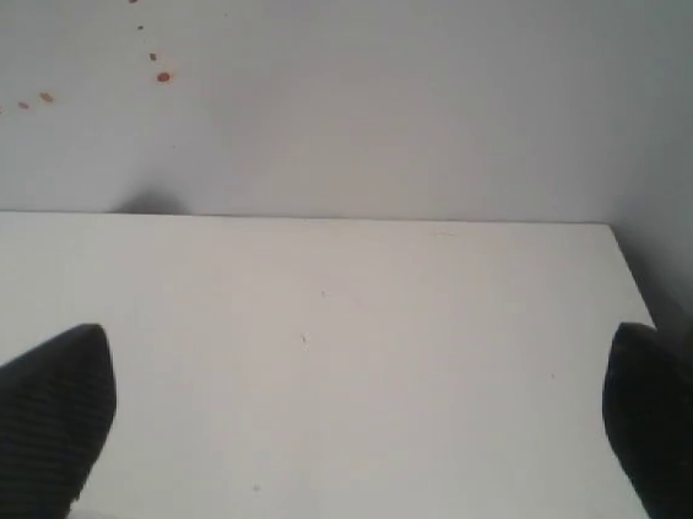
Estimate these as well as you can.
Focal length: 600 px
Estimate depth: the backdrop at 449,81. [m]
0.421 m
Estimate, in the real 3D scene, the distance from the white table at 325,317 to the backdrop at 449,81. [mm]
197 mm
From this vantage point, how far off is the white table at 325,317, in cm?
46.7 cm
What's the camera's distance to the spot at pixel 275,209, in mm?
529 mm
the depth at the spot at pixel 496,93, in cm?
42.9 cm
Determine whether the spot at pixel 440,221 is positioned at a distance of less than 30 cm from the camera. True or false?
false
